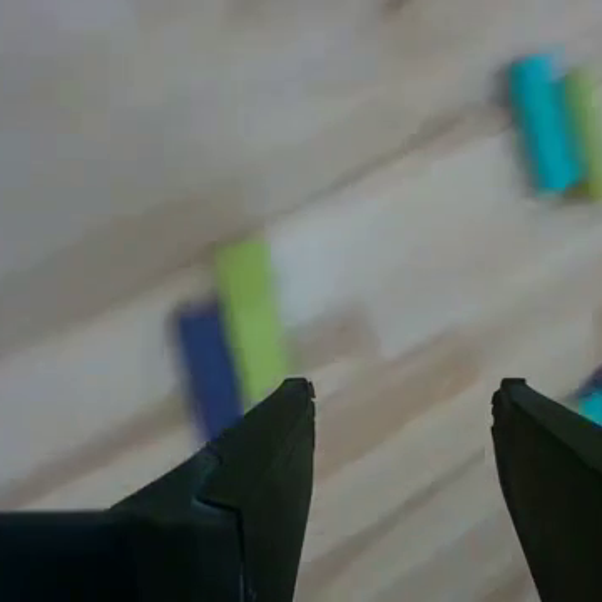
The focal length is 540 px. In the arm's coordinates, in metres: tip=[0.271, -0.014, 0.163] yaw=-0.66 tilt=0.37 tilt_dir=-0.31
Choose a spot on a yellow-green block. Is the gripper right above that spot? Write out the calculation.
Yellow-green block: pixel (241, 261)
Spot straight below the gripper: (260, 274)
Error right in the image ≈ -0.008 m
Error up in the image ≈ 0.007 m
Image right, in the arm's axes = (cos(yaw), sin(yaw)) = (cos(-0.66), sin(-0.66)) = (0.790, -0.613)
Image up, in the arm's axes = (-sin(yaw), cos(yaw)) = (0.613, 0.790)
Move = error right · image right + error up · image up = -0.008 · (0.790, -0.613) + 0.007 · (0.613, 0.790) = (-0.002, 0.010) m
Goal = tip + move = (0.271, -0.014) + (-0.002, 0.010) = (0.269, -0.004) m
Length of the move = √((-0.002)² + 0.010²) = 0.010 m
Lined up (within 0.02 m)? 0.010 < 0.02, so yes
